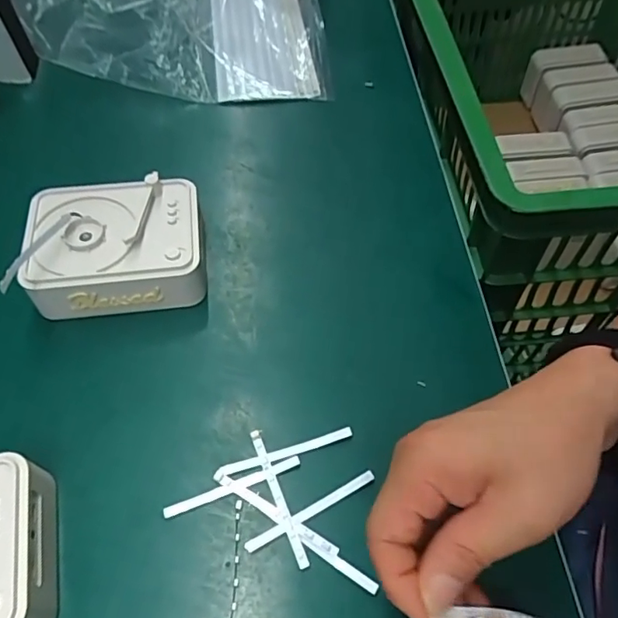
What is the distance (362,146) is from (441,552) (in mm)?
379

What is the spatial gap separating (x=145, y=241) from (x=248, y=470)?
0.583 ft

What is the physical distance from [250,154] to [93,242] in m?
0.180

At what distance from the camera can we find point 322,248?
44.8 cm

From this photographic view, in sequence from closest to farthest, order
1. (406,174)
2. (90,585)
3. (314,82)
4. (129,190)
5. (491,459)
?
(491,459), (90,585), (129,190), (406,174), (314,82)

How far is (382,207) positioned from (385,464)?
23.9cm

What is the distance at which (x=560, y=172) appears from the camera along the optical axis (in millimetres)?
790

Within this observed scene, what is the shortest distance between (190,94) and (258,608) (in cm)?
46.9

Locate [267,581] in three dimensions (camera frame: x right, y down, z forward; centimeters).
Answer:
(-2.4, 15.9, 30.6)

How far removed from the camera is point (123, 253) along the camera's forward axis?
0.375 metres

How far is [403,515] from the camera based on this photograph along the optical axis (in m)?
0.231

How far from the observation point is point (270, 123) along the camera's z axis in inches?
20.47

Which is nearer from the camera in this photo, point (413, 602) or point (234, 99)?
point (413, 602)

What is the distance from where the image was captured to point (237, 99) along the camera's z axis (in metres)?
0.539

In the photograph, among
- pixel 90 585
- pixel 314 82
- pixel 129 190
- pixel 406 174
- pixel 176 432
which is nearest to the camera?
pixel 90 585

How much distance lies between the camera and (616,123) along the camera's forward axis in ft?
2.757

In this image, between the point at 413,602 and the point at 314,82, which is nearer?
the point at 413,602

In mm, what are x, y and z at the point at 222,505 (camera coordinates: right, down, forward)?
(-54, 122, 326)

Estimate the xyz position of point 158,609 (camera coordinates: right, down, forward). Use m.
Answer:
(-0.085, 0.170, 0.296)

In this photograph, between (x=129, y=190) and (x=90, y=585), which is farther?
(x=129, y=190)

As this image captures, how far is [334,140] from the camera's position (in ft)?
1.662

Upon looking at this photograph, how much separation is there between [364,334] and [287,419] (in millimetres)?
92

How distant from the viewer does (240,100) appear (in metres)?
0.539
